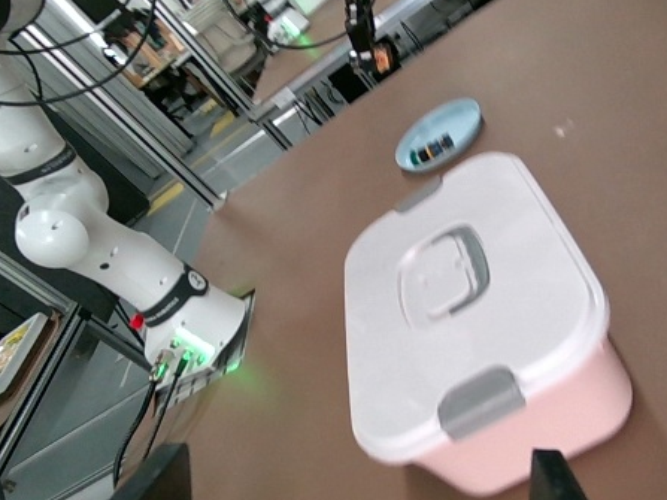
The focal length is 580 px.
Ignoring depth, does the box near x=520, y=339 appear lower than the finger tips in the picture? no
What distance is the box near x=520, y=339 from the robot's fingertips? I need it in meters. 0.297
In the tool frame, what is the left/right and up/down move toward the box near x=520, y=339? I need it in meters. right: 0.103, down: 0.041
